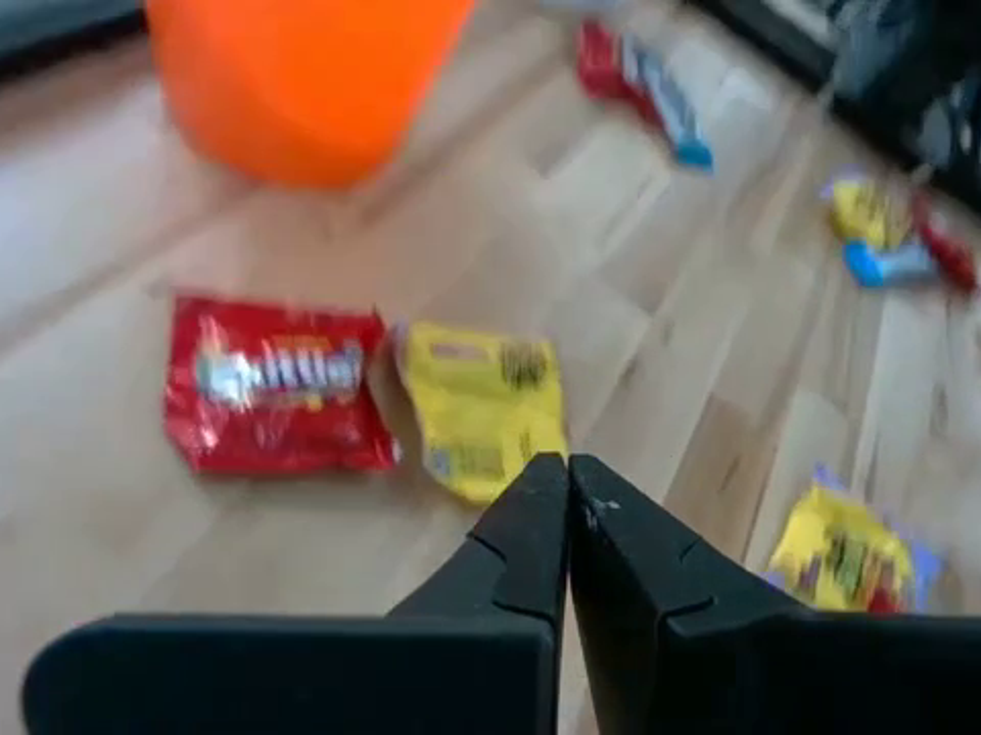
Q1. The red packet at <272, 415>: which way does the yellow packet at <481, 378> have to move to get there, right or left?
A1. Left

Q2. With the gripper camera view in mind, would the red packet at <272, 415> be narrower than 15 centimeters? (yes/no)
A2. Yes

